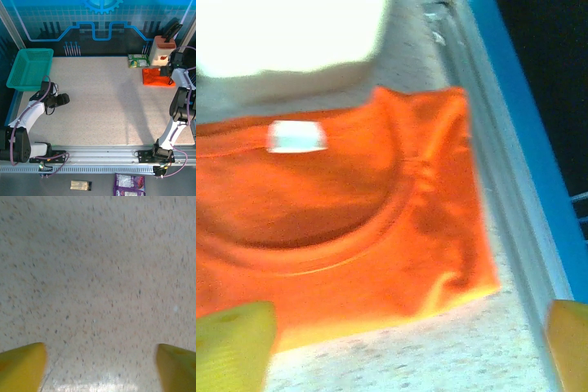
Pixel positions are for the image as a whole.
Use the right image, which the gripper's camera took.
### What is the distance between the camera and the t-shirt seen at [322, 236]? Roughly is fine.
About 0.19 meters from the camera.

### At what distance from the camera does the spot at pixel [465, 280] appear? Roughly is fine.
Depth: 0.19 meters.

### Depth estimate for the spot at pixel [554, 341], please. Roughly is fine.
Roughly 0.09 meters.

### Estimate the camera's range to the spot at pixel [342, 352]. Roughly is fine.
I'd estimate 0.20 meters.

### Next: depth of the spot at pixel [558, 26] minus depth of the spot at pixel [203, 378]. Roughly is fine.
The spot at pixel [558, 26] sits 0.17 meters further back.

### depth from camera for the spot at pixel [421, 227]
Roughly is fine.
That's 0.20 meters.

